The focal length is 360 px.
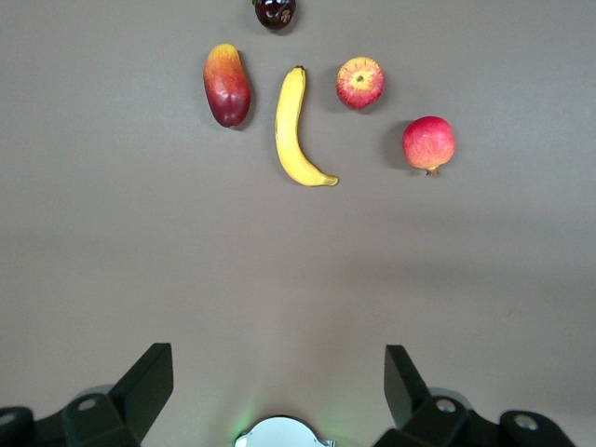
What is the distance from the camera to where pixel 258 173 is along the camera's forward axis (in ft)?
2.017

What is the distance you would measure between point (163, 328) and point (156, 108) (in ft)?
1.318

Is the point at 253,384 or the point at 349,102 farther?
the point at 253,384

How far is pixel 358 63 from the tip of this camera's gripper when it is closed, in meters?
0.460

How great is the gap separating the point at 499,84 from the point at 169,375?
2.019ft

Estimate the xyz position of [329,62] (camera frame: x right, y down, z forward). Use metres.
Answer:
(0.045, -0.261, 0.570)

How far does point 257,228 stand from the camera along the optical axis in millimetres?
634

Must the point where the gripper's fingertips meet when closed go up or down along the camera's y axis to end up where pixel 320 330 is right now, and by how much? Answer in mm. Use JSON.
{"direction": "down", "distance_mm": 126}

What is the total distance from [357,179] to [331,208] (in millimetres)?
64

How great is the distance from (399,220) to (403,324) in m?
0.191

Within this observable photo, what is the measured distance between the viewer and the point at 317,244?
632 millimetres

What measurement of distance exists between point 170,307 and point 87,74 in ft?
1.411

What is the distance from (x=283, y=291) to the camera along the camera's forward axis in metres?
0.653

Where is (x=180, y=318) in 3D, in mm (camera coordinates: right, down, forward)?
(-228, 173, 680)

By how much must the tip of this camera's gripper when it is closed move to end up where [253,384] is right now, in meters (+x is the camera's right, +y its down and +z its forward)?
(-0.081, 0.241, 0.532)

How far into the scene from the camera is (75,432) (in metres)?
0.092

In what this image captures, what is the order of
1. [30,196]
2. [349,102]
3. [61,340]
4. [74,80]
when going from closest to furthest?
1. [349,102]
2. [74,80]
3. [30,196]
4. [61,340]

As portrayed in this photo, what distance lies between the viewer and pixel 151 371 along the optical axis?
0.423ft

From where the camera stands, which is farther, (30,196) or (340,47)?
(30,196)

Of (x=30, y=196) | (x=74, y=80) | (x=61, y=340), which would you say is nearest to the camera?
(x=74, y=80)

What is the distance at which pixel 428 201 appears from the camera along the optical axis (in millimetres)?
602

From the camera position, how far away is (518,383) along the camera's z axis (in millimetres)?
654

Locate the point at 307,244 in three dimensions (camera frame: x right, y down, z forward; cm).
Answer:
(1.2, 3.0, 63.3)

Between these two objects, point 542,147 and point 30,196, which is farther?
point 30,196

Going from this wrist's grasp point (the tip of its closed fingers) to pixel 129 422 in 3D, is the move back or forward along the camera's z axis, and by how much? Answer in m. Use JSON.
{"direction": "back", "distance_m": 0.051}

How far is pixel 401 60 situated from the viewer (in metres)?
0.561

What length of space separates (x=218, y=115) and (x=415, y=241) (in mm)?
383
